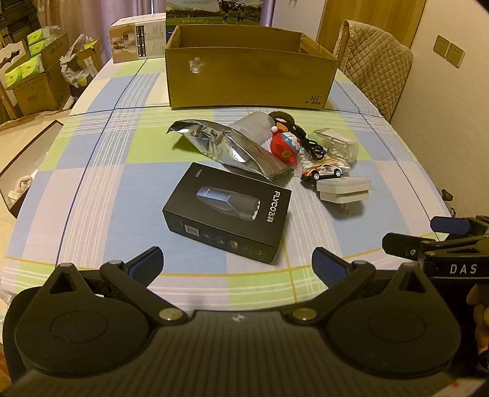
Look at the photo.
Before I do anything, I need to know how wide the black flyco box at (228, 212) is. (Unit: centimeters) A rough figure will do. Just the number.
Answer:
9
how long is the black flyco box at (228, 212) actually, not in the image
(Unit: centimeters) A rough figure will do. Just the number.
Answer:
12
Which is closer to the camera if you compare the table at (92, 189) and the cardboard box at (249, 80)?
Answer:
table
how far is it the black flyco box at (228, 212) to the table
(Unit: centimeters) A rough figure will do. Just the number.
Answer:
21
